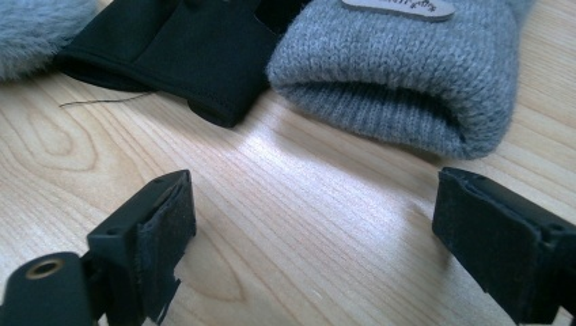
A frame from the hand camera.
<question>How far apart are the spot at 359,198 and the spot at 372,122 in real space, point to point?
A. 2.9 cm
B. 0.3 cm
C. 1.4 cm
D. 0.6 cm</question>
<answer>A</answer>
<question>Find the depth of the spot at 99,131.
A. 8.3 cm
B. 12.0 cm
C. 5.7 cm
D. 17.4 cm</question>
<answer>B</answer>
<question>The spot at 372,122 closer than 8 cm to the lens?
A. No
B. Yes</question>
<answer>A</answer>
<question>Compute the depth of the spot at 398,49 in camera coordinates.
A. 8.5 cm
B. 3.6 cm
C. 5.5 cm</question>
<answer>A</answer>
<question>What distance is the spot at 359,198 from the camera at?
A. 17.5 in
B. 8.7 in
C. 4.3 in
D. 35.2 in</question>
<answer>C</answer>
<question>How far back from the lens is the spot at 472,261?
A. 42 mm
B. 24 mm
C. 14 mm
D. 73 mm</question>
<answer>D</answer>
